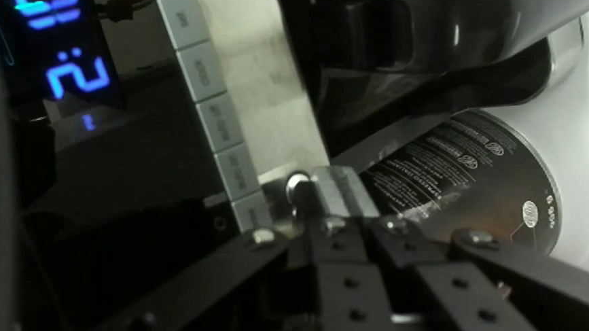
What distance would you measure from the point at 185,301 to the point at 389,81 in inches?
7.58

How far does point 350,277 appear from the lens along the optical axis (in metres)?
0.102

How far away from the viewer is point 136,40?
0.140 metres

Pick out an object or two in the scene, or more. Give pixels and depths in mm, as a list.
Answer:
- printed can (467, 175): 328 mm
- coffee maker (249, 32): 165 mm

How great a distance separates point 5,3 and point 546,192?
0.343m

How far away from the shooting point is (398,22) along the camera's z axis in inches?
7.06

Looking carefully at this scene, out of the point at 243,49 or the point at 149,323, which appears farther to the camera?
the point at 243,49

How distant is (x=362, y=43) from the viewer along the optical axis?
190 millimetres

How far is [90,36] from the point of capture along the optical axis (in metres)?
0.132

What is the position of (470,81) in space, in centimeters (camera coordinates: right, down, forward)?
(11.1, -5.4, 32.9)

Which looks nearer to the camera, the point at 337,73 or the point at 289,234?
the point at 289,234

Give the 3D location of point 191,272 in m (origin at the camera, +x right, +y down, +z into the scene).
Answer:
(-0.022, 0.023, 0.106)

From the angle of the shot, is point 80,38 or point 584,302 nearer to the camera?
point 584,302

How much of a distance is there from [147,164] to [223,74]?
3.8 cm

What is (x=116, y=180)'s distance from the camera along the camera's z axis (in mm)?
141

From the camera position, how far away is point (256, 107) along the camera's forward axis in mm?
170

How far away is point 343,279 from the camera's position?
10.1 centimetres

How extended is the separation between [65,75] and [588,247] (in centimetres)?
37.5
